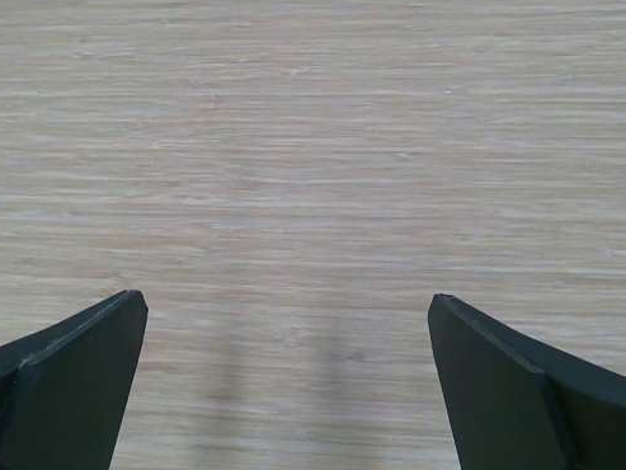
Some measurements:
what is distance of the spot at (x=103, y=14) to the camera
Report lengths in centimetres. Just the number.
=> 37.6
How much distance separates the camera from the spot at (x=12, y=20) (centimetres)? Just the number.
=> 37.9
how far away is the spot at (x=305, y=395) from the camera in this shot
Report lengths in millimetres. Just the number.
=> 246
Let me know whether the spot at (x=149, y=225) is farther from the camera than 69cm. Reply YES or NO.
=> NO
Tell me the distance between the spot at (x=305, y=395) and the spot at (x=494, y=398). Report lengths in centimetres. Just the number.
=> 15.5
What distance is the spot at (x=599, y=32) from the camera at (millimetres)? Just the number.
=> 344
